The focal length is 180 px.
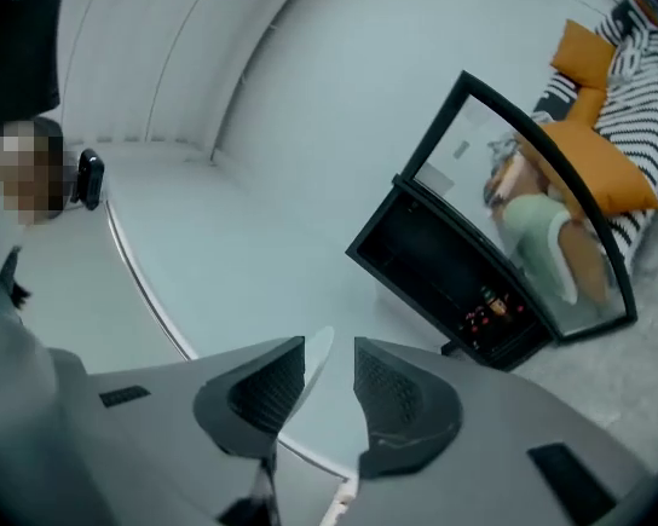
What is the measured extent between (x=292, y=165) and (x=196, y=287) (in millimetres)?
858

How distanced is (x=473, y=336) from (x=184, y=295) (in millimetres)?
1223

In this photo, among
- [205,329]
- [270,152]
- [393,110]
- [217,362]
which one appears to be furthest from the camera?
[270,152]

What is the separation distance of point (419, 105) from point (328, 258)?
1.005m

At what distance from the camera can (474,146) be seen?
60.8 centimetres

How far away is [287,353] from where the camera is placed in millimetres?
92

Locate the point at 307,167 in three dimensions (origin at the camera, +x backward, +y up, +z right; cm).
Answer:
(-99.6, 56.5, -12.5)

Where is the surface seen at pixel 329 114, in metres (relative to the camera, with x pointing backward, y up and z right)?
(-0.843, 0.829, 0.006)

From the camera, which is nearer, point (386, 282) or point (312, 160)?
point (386, 282)

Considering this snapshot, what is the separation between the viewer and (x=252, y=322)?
0.628m

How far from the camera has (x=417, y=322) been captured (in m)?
1.071

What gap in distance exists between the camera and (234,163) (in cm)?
115.4

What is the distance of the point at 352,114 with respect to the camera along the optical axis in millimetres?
806

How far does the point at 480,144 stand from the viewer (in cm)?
59.3

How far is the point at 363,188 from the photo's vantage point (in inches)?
36.81

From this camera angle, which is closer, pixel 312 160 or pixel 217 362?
pixel 217 362

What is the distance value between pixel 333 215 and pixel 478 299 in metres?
0.905

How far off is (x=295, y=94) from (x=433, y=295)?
136.1cm

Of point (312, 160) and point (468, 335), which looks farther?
point (312, 160)

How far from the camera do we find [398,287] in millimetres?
682

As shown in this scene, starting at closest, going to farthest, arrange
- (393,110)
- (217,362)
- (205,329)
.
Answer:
(217,362) < (205,329) < (393,110)

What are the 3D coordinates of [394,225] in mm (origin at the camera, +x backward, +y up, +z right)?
(-843, 180, 319)

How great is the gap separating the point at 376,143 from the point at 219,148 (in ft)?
3.899
